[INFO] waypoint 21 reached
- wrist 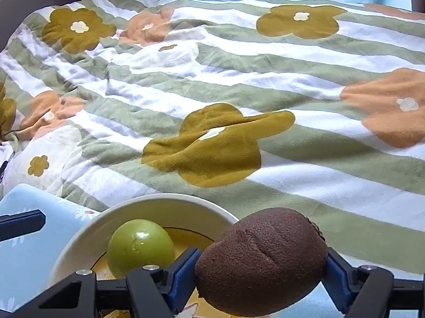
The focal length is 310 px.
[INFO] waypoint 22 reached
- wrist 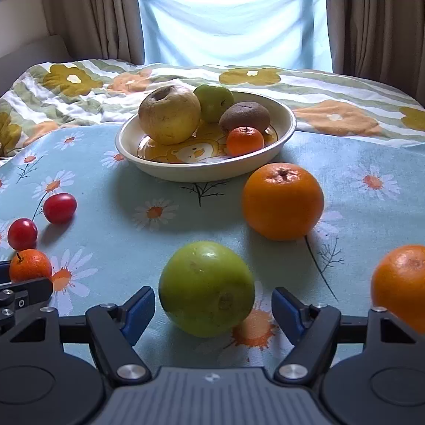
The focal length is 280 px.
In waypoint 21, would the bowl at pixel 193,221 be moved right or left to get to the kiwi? right
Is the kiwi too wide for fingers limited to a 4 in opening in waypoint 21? No.
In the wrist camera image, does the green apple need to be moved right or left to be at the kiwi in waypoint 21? right
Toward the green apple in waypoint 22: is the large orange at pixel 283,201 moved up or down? down
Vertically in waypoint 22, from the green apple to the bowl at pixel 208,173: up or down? up
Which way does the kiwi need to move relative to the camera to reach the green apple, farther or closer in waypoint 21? farther
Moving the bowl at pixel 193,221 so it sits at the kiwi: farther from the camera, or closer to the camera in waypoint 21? closer
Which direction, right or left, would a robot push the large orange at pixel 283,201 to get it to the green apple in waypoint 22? left
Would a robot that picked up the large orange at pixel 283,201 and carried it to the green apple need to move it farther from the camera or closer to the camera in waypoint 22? closer
